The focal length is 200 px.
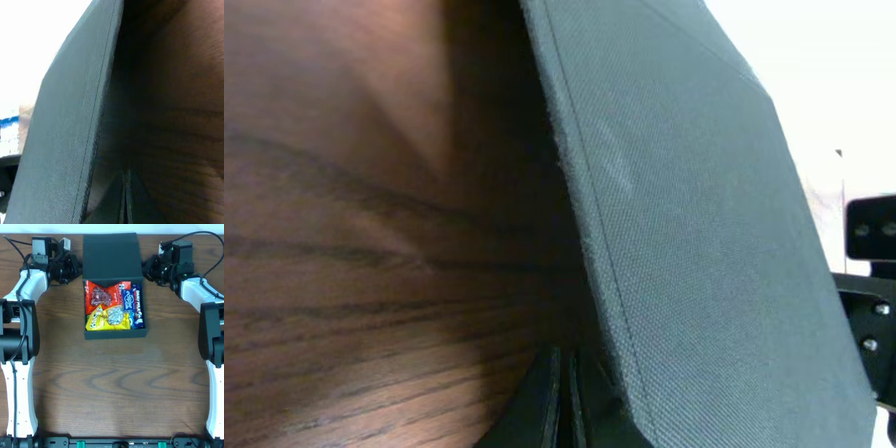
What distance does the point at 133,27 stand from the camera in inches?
6.03

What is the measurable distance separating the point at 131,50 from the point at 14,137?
0.85 meters

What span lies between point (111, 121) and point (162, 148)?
0.218ft

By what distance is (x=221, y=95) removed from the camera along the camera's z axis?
9.1 cm

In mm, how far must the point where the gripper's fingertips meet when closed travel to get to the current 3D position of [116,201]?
29

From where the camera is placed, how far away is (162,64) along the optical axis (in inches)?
4.95

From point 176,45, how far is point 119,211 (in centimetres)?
9.5

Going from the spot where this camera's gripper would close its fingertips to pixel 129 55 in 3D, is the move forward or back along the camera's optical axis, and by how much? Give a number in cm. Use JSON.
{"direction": "forward", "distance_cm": 6.3}

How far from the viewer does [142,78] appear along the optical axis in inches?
5.65

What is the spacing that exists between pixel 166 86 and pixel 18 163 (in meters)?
0.21

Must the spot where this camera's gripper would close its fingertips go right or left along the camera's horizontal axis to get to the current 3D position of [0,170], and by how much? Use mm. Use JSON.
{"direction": "left", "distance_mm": 137}

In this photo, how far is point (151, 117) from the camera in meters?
0.14

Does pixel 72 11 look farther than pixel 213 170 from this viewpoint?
Yes

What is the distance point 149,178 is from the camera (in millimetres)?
136

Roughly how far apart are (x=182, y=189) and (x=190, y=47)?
0.08 metres

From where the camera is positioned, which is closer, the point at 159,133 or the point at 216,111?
the point at 216,111

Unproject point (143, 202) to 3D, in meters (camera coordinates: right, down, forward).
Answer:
(0.011, 0.030, 0.066)

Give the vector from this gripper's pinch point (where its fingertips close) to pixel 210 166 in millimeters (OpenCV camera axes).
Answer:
(43, -8, 1)

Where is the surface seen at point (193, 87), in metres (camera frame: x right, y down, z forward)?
(0.044, -0.013, 0.105)

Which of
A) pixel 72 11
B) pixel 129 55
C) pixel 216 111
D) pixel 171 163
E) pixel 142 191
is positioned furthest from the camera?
pixel 72 11

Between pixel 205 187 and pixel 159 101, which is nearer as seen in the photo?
pixel 205 187

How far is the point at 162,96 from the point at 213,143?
0.04 metres

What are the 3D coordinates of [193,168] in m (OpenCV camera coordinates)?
(0.043, 0.030, 0.105)

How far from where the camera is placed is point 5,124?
2.818 ft

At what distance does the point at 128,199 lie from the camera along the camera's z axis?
0.07 m

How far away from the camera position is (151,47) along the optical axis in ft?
0.44

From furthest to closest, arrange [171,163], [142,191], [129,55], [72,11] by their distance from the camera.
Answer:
[72,11]
[129,55]
[171,163]
[142,191]
